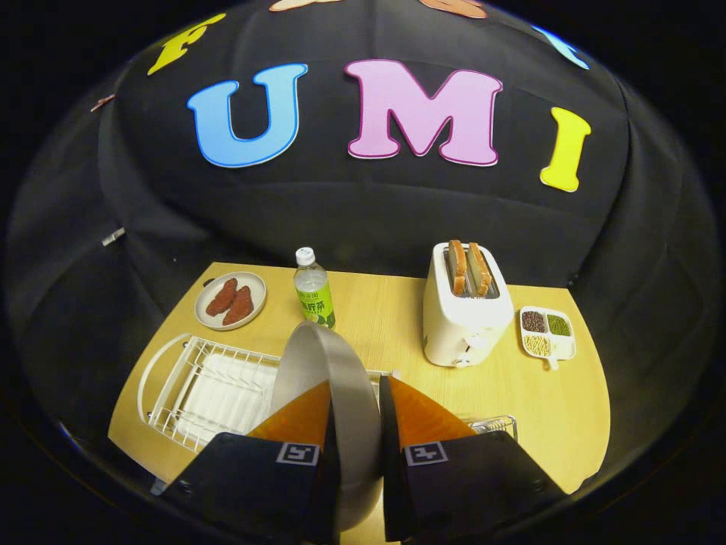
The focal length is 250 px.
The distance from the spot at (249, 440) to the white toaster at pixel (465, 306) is 33 cm.
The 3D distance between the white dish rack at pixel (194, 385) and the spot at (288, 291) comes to 35 cm.
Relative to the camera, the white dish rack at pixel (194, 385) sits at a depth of 36 cm.
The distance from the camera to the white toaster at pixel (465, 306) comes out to 33 cm.
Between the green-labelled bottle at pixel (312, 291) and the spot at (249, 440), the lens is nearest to the spot at (249, 440).
